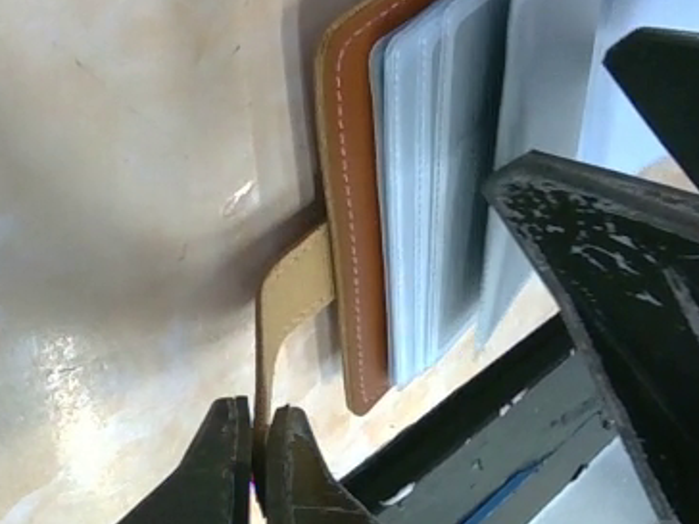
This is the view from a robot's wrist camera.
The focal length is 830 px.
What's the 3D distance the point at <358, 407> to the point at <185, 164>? approx. 8.5 cm
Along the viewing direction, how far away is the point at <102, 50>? approx. 11.6 cm
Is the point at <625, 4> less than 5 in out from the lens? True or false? false
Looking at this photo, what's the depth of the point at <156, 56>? approx. 12.3 cm
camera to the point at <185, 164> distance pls approx. 13.7 cm
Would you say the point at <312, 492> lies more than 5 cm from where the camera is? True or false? true
